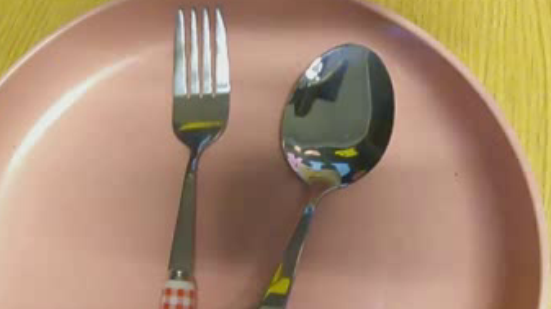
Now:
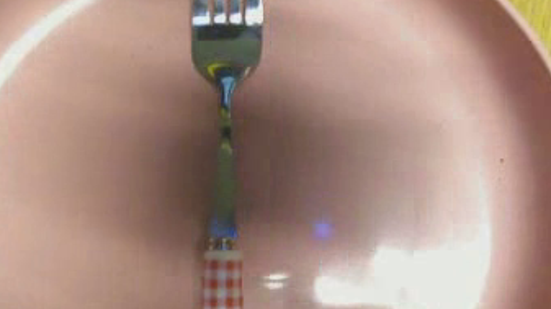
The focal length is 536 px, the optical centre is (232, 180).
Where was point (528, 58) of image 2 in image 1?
[457, 70]
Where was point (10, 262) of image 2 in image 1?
out of view
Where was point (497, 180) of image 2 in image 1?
[454, 187]
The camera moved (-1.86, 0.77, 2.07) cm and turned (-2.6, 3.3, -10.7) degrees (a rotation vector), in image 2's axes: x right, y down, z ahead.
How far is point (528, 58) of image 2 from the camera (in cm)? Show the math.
Match in image 1: (457, 70)
Lens distortion: too large to triangulate
Estimated depth ≈ 13.9 cm
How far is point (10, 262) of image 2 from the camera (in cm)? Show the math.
Match in image 1: out of view, so can't triangulate
Estimated depth ≈ 16.0 cm
